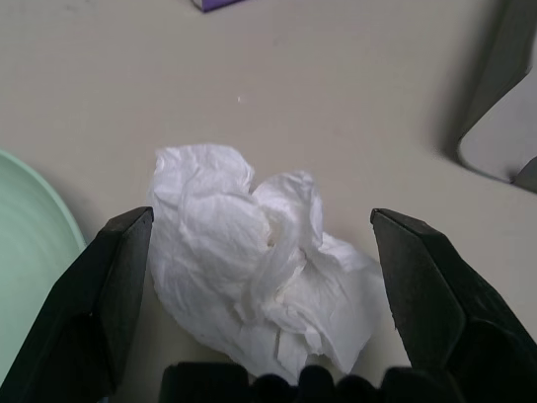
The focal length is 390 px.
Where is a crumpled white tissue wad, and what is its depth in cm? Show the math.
Location: (255, 274)
Edge pixels: (228, 356), (288, 173)
Size in the image = sqrt((288 - 228)^2 + (356 - 173)^2) = 193 px
Actual size: about 6.1 cm
Depth = focal length * actual size / size in the image = 390 * 6.1 / 193 = 12.3 cm
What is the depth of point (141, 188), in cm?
18.3
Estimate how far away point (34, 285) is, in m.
0.145
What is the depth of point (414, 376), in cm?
6.0
